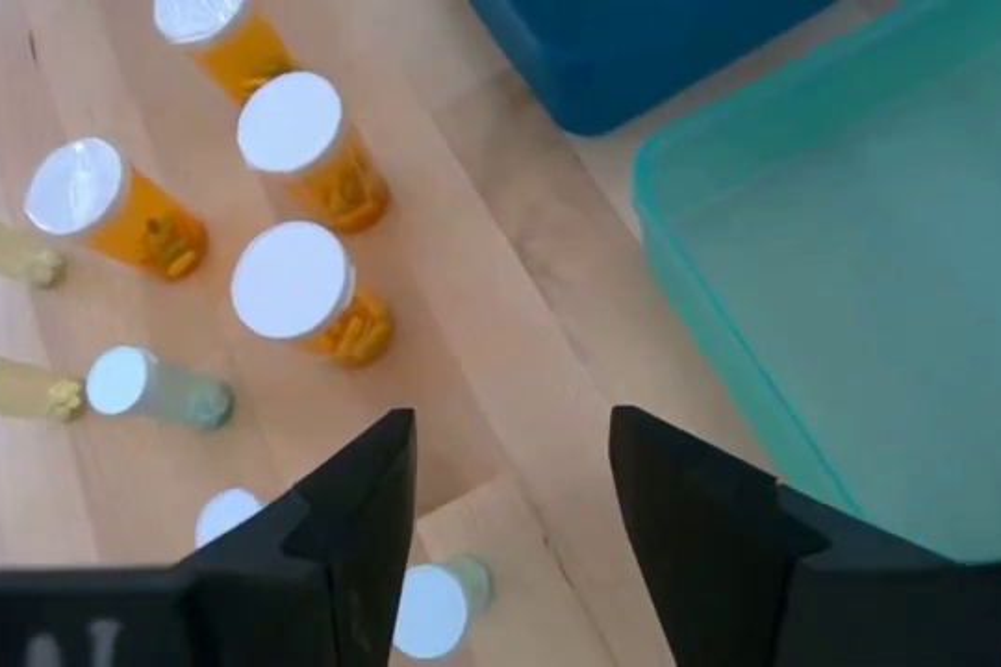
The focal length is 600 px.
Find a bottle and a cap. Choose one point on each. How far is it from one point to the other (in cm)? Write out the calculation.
Bottle: at (303, 147), depth ~ 22.1 cm
Cap: at (295, 271), depth ~ 20.6 cm
Gap across the image ~ 4.8 cm
Depth gap = 22.1 - 20.6 = 1.5 cm
Total distance = sqrt(gap across the image**2 + depth gap**2) = sqrt(4.8**2 + 1.5**2) = 5.0 cm
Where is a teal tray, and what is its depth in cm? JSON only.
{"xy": [846, 195], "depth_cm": 23.7}
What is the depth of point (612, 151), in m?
0.264
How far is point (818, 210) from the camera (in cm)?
23.8
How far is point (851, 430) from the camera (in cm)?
21.5
